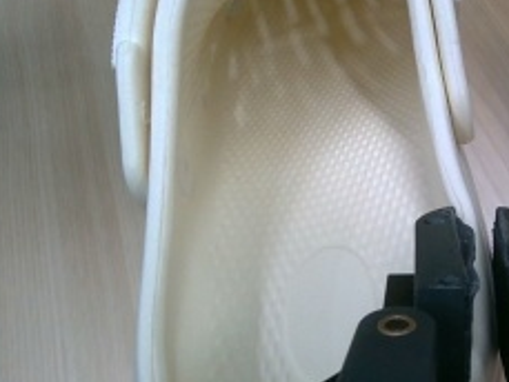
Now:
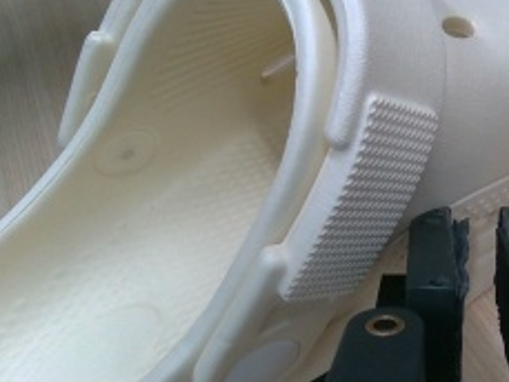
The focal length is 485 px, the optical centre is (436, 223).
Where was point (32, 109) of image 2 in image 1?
[34, 184]
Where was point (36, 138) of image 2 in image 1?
[34, 222]
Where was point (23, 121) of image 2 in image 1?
[23, 196]
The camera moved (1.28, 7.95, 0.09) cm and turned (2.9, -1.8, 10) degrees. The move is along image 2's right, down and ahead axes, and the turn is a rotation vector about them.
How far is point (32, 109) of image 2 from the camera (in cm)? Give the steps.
Match in image 1: (34, 184)
Lens distortion: too large to triangulate
Estimated depth ≈ 22.8 cm
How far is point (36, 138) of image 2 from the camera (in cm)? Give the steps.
Match in image 1: (34, 222)
Lens distortion: small
Corrected for the turn = (34, 222) rotated by (-2.9, 1.8, -10) degrees = (65, 313)
Shift in y = 313 - 138 = 175 px
Pixels from centre = 313 - 223 = 90 px
Depth = (focal length × move down - pixels from centre × move ahead) / shift = (485 × 7.95 - 90 × 0.09) / 175 = (3855.75 - 8.1) / 175 = 3847.65 / 175 = 22.0 cm
